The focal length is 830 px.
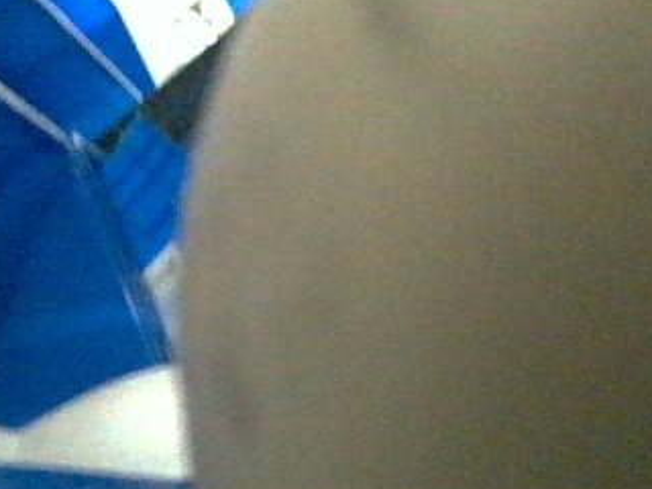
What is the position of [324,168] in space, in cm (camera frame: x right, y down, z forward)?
(0.0, -0.5, 5.8)

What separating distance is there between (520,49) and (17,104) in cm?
58.7

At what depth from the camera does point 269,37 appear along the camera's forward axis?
65mm

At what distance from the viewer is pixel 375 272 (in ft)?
0.179

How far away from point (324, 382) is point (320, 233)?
0.010m

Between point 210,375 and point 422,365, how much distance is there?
0.021 meters

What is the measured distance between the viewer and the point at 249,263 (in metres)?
0.062

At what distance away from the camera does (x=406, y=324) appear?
5.3 centimetres

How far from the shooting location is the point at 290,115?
61mm

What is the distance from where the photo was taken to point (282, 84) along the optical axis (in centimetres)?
6.2

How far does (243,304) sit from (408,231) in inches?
0.61

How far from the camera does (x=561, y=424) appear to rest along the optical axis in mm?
49

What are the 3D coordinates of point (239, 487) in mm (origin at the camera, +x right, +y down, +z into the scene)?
(-7, 19, 64)

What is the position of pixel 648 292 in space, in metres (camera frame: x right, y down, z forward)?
(0.018, 0.003, 0.048)

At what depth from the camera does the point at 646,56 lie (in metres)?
0.049

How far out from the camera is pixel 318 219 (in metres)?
0.058

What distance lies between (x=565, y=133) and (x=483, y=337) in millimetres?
13
